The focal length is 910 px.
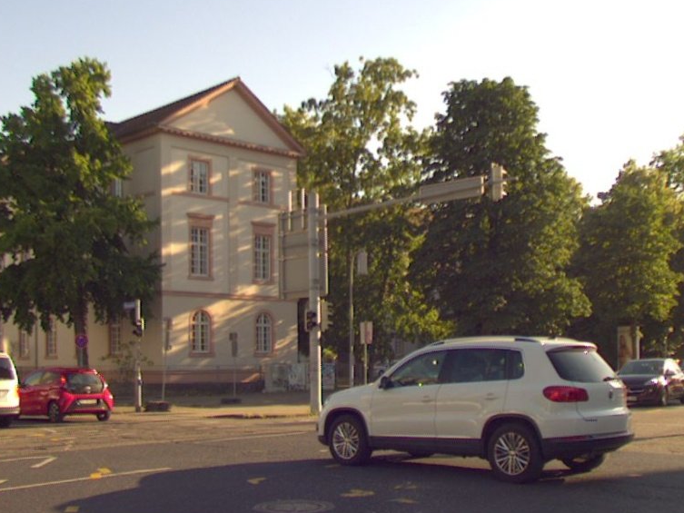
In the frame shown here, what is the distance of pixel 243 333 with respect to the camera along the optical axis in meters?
47.3

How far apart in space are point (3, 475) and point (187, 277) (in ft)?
111

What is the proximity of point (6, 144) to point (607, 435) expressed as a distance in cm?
3902

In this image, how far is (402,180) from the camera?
58757 mm

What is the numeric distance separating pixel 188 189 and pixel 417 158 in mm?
14070

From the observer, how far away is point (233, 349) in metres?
38.4

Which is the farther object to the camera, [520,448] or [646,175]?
[646,175]

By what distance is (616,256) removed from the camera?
5734cm

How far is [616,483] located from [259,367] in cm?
3482

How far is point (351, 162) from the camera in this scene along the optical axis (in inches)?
2093

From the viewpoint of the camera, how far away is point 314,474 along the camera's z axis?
1077 cm

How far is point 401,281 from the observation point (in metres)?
52.5

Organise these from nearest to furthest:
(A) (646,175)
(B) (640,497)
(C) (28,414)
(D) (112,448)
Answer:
(B) (640,497) → (D) (112,448) → (C) (28,414) → (A) (646,175)

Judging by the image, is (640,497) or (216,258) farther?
(216,258)

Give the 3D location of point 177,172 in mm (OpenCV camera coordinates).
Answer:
(-8142, -3970, 45331)

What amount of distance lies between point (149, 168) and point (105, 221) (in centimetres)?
612

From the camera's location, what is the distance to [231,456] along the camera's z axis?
43.7ft

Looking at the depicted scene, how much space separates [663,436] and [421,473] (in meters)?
2.80

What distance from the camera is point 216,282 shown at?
152ft

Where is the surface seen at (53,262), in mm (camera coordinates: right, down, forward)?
(-12696, 290, 39912)

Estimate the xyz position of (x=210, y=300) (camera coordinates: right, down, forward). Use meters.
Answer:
(-6.68, 2.17, 45.94)

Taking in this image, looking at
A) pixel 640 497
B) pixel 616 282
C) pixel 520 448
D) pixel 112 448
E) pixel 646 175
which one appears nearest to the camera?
pixel 640 497

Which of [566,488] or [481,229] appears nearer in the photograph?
[566,488]
